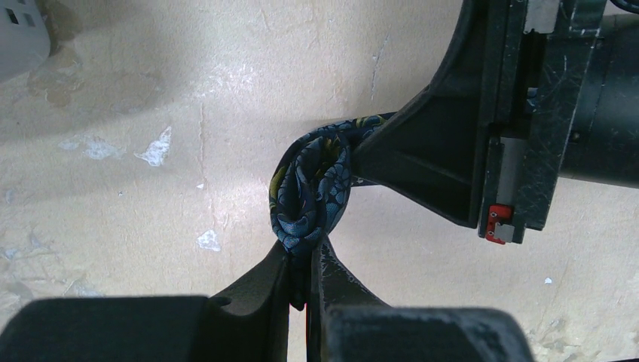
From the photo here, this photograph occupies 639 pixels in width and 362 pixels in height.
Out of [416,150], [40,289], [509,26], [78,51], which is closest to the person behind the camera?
[509,26]

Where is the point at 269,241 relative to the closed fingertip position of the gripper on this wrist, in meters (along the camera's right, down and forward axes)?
(-0.031, 0.016, 0.080)

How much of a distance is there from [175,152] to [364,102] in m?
0.122

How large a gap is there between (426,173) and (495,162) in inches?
1.55

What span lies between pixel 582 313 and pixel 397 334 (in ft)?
1.019

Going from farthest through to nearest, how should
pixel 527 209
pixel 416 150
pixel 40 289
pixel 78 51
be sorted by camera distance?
pixel 40 289 > pixel 78 51 > pixel 416 150 > pixel 527 209

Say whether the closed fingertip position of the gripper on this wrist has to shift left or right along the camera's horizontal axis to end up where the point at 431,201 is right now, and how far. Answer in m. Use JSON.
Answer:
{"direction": "right", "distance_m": 0.060}

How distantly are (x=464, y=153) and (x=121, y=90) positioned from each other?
7.55 inches

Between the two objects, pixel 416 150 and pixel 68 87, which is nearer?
pixel 416 150

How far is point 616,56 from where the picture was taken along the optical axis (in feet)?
0.305

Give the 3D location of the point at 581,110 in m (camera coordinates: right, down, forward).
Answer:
(0.078, -0.022, 0.097)

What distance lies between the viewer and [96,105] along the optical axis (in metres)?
0.193

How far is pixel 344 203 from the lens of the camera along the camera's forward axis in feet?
0.523

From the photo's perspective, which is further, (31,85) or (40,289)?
(40,289)

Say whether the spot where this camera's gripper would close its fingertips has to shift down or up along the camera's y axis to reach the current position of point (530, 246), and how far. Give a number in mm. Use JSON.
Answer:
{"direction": "down", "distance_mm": 20}

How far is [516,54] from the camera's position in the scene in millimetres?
97

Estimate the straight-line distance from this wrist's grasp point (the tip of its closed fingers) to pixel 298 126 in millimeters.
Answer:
79

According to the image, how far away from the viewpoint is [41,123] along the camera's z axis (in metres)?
0.197

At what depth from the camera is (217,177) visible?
0.211 metres

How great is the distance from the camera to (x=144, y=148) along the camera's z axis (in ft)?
0.666

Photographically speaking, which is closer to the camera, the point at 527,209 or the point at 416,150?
the point at 527,209

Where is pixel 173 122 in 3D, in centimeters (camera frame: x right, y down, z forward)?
(-9.2, -3.8, 19.7)

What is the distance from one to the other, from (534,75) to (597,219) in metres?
0.184

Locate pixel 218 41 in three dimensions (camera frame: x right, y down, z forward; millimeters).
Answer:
(-59, -80, 181)

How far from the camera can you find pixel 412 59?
185mm

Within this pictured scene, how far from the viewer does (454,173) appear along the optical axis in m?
0.142

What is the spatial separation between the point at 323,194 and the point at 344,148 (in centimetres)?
3.6
